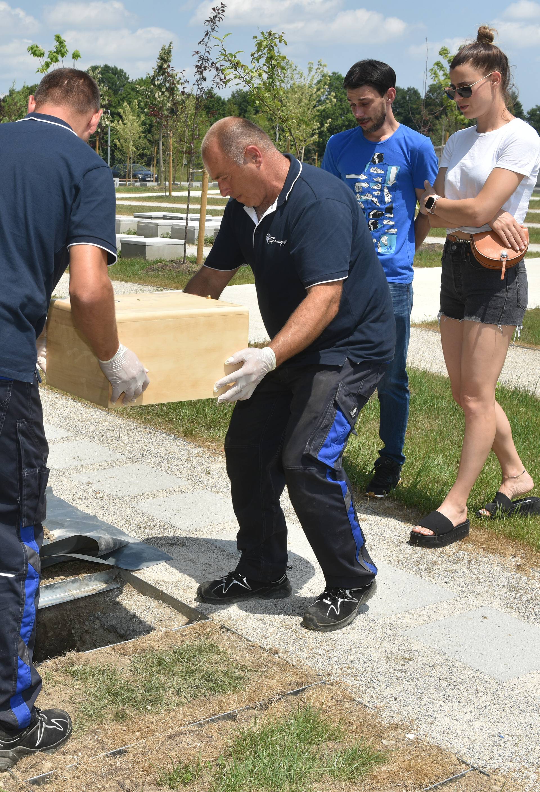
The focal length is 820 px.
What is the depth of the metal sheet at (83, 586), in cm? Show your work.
Opposite edges: (39, 596), (117, 575)
Real size ≈ 35.0 cm
Size in pixels = √((117 - 39)² + (596 - 575)²) = 81 px
Distance from the camera = focal length · real size / size in pixels = 820 · 35.0 / 81 = 354.3 cm
